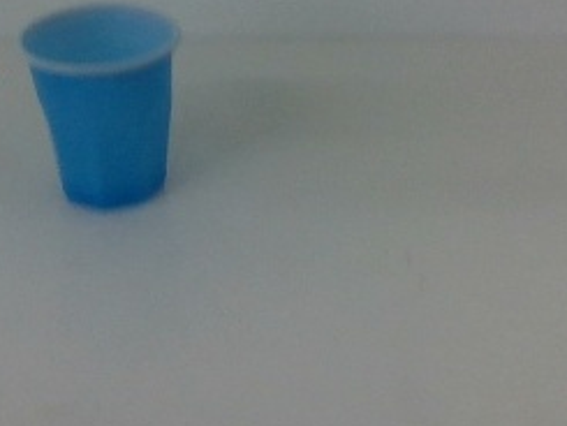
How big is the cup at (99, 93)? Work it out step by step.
True size ≈ 9.4 cm
Opposite edges: (99, 5), (99, 207)
Size in pixels = 207 − 5 = 202 px
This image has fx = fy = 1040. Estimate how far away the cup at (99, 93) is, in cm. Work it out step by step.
Distance from the camera = focal length × true size / size in pixels = 1040 × 9.4 / 202 = 48.4 cm
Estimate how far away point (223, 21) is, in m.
0.65
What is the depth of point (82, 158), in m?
0.46
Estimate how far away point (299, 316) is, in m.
0.41
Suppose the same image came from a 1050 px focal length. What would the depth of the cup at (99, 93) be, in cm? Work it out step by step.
Distance from the camera = focal length × true size / size in pixels = 1050 × 9.4 / 202 = 48.9 cm
